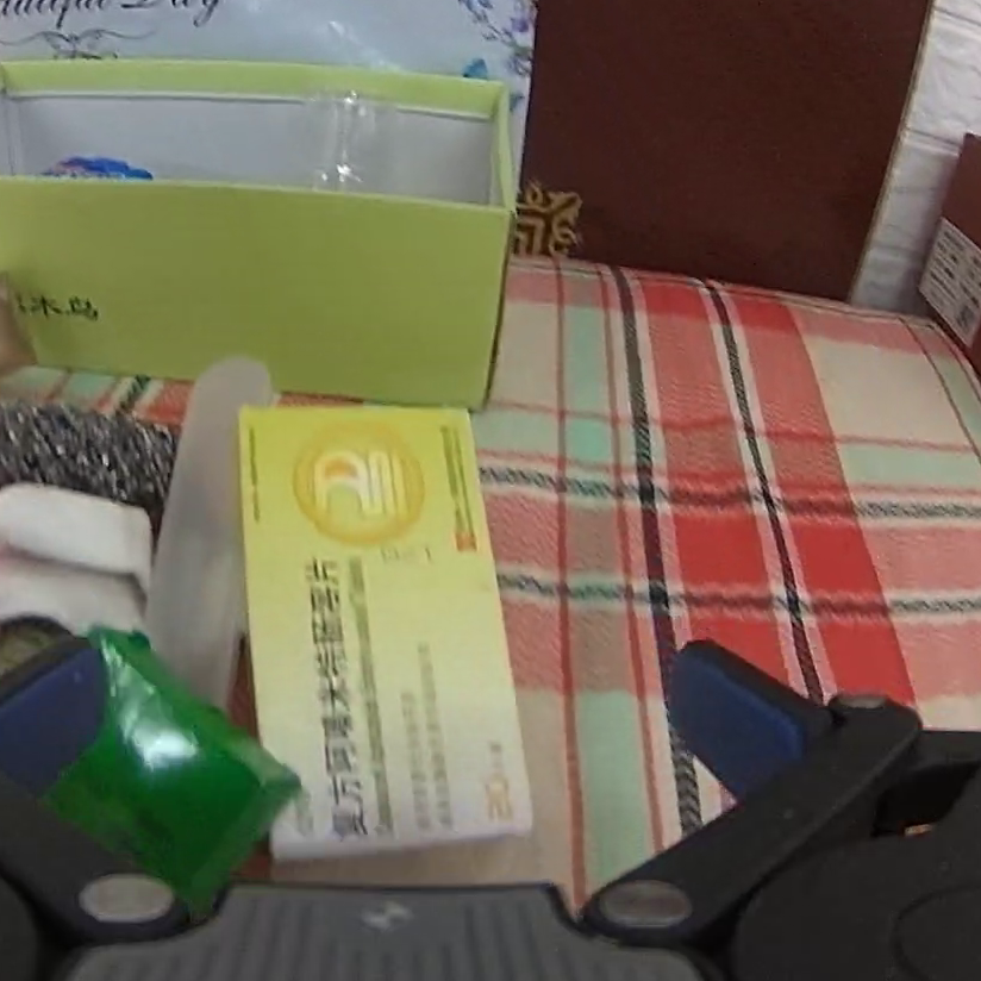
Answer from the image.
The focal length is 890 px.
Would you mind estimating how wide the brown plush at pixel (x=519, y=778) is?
I don't see the brown plush anywhere in the frame.

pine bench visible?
no

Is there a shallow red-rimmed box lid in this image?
no

